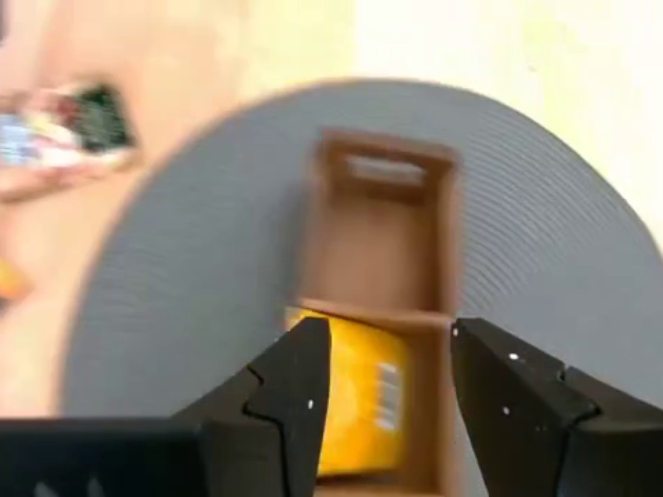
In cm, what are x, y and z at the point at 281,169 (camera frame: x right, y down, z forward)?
(-3.0, -4.7, 27.2)

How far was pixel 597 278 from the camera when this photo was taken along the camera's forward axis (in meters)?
0.281

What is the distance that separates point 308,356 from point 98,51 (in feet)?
0.914

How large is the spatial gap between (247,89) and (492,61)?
179mm

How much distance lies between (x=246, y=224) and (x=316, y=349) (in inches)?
7.10

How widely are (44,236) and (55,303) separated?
0.120ft

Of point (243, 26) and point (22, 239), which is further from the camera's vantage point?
point (243, 26)

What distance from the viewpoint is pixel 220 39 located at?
29.5 cm

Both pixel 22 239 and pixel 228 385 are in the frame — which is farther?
pixel 22 239

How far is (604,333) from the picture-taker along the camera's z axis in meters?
0.270

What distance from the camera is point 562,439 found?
60 mm

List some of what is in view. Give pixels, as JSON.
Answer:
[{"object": "orange sachet", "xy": [352, 387]}]

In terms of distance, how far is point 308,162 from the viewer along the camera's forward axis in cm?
27.7

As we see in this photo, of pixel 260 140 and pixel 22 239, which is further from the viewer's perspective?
pixel 260 140

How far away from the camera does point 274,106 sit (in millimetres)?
285

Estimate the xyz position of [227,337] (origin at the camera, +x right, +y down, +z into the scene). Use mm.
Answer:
(-54, 46, 236)

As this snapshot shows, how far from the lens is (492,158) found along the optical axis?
298 millimetres

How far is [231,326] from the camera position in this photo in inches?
9.40
